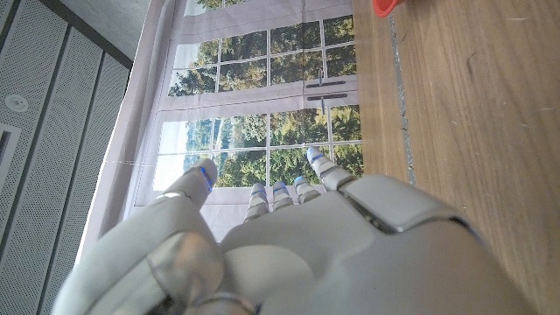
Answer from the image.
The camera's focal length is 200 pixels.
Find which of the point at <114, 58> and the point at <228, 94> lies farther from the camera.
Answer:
Farther: the point at <114, 58>
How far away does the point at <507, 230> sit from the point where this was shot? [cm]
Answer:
Approximately 15.6 cm.
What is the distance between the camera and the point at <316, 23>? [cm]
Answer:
Roughly 71.8 cm.
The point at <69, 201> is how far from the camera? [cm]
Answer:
Estimated at 111.3 cm.
